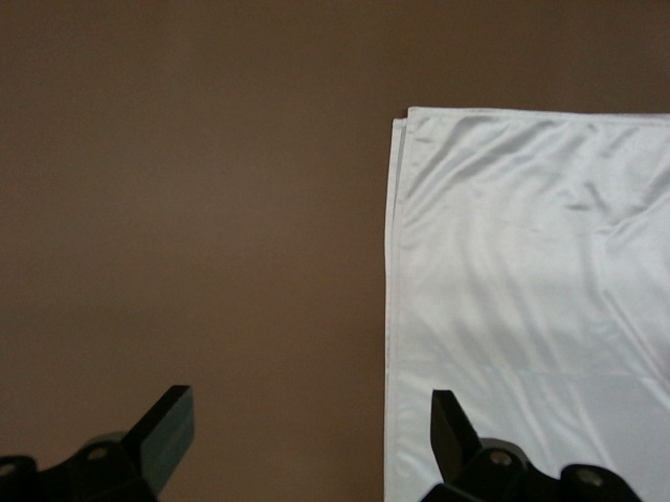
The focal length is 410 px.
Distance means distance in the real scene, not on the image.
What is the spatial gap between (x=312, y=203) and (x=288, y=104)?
0.14m

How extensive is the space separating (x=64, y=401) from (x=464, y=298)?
1.889ft

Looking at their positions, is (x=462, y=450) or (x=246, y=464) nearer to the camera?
(x=462, y=450)

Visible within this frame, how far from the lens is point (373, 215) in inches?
21.39

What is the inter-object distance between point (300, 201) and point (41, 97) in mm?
382

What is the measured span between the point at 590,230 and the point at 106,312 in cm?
66.8

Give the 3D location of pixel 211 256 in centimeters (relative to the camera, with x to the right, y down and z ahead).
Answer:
(-17.2, 0.2, 55.3)

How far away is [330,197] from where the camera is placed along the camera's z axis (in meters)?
0.54

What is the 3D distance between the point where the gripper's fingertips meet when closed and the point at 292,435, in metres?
0.44

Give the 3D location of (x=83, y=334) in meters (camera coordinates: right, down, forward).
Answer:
(-0.357, 0.110, 0.562)

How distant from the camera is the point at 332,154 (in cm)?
54.1

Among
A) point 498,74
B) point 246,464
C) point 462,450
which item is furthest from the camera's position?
point 246,464

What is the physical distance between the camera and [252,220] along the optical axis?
54.9cm

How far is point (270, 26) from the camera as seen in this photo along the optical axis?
21.07 inches

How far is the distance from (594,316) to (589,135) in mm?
240

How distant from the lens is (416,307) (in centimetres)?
54.7

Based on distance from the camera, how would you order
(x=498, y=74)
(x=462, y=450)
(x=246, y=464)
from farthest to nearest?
(x=246, y=464) → (x=498, y=74) → (x=462, y=450)

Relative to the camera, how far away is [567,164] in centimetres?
53.0

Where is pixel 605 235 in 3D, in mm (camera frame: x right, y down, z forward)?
(355, -26, 534)

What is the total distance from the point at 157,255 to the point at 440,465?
1.678ft

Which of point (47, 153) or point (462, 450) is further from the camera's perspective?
point (47, 153)

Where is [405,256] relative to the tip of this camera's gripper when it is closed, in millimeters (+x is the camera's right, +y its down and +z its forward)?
(100, -60, 380)

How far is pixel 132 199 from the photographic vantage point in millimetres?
552

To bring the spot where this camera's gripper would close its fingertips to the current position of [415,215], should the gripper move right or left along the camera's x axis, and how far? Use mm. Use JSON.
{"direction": "right", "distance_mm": 112}

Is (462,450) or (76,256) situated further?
(76,256)

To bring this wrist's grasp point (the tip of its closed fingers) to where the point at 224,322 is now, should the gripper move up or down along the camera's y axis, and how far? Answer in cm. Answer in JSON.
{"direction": "down", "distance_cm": 3.0}

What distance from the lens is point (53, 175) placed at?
1.813 ft
